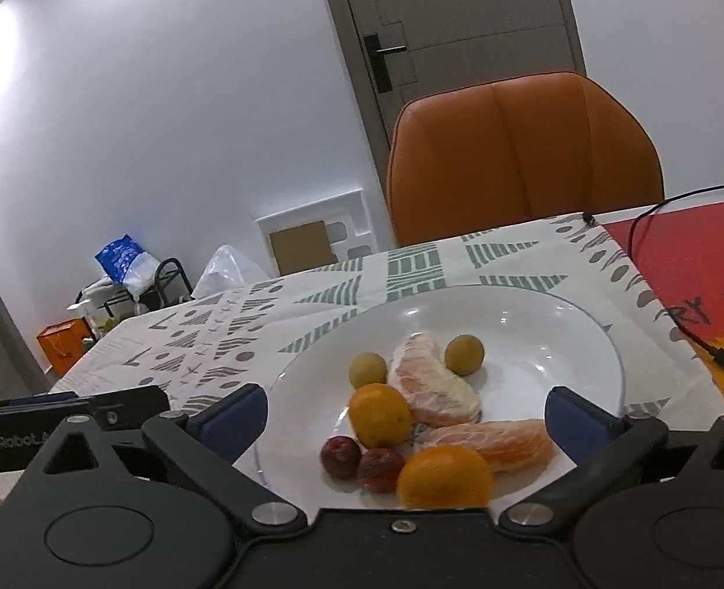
From the look of it, point (429,115) is 2 ft from the camera.
From the look of it, point (240,93) is 5 ft from the camera.
From the look of it, point (247,171) is 6 ft from the camera.
From the look of it, point (332,223) is 6 ft from the camera.
From the look of it, point (639,84) is 3 ft from the camera.
